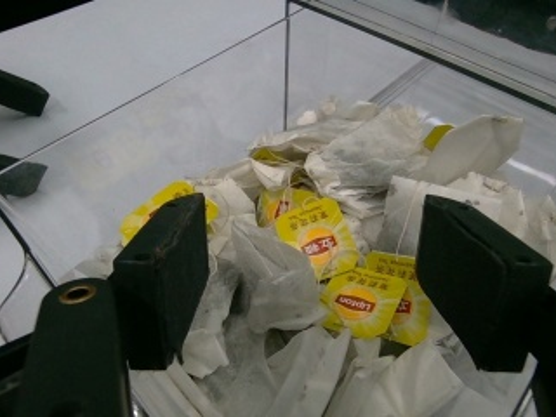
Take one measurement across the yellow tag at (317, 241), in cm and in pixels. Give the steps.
Actual size ≈ 3.1 cm
Edges: (302, 207), (332, 275)
Size in pixels = √((332 - 302)² + (275 - 207)²) = 74 px
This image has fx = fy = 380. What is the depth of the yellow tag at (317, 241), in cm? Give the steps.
Distance from the camera = focal length · actual size / size in pixels = 380 · 3.1 / 74 = 15.9 cm
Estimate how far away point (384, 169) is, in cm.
16.2
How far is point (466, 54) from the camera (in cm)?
13.5
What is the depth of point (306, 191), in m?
0.17
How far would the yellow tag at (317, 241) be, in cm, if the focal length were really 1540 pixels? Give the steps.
Distance from the camera = focal length · actual size / size in pixels = 1540 · 3.1 / 74 = 64.5 cm
